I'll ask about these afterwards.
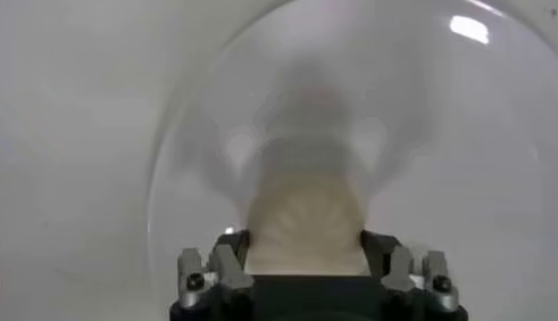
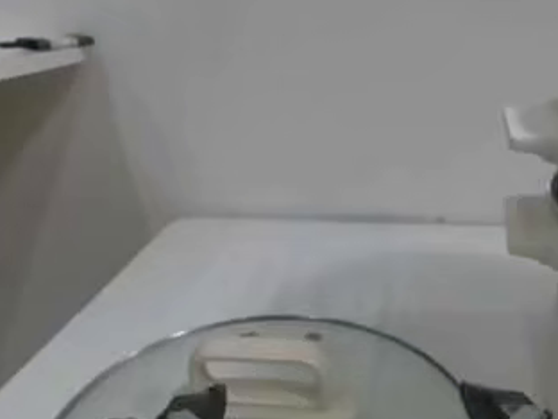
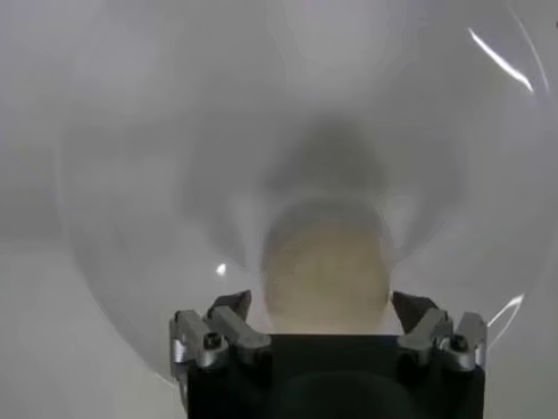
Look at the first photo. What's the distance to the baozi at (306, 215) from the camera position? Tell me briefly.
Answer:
Looks like 24.2 cm.
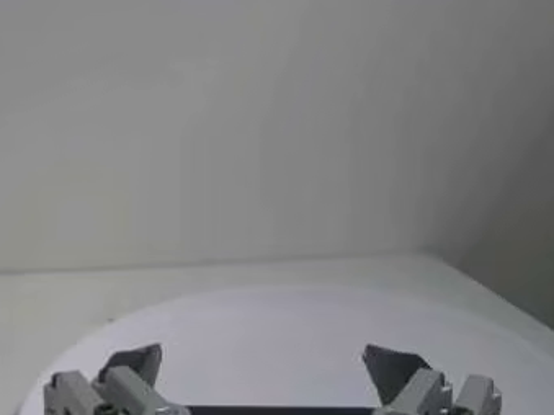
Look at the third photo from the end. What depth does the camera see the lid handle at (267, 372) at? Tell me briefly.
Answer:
Depth: 34.8 cm.
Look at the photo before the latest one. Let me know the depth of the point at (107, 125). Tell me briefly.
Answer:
Close to 23.4 cm.
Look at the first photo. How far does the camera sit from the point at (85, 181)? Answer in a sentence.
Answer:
That's 25.6 cm.
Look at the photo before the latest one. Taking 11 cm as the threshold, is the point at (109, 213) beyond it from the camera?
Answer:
yes
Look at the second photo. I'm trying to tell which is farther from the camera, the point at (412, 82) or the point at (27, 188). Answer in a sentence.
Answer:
The more distant is the point at (27, 188).
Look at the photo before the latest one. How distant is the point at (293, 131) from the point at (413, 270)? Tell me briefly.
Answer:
About 12.6 cm.
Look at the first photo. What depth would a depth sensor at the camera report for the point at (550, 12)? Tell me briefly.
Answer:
26.1 cm from the camera.
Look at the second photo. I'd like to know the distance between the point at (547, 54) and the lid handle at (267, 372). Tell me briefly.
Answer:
Just about 46.9 cm.
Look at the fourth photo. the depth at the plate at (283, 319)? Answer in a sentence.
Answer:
Its depth is about 44.3 cm.
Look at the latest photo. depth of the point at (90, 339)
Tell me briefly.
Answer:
About 36.3 cm.
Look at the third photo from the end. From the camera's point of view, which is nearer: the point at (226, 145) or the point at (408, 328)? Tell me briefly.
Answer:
The point at (408, 328), by the look of it.
